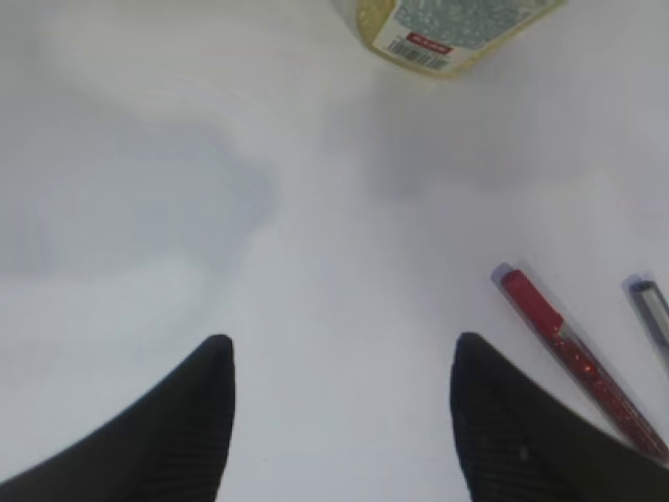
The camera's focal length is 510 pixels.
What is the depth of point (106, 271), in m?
0.22
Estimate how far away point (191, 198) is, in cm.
22.7
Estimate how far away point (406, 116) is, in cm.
24.0
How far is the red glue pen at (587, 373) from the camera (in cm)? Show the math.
Actual size ≈ 12.7 cm
Edge pixels: (500, 265), (657, 459)
Size in pixels = sqrt((657 - 500)^2 + (459 - 265)^2) = 250 px
Depth = focal length * actual size / size in pixels = 510 * 12.7 / 250 = 25.9 cm
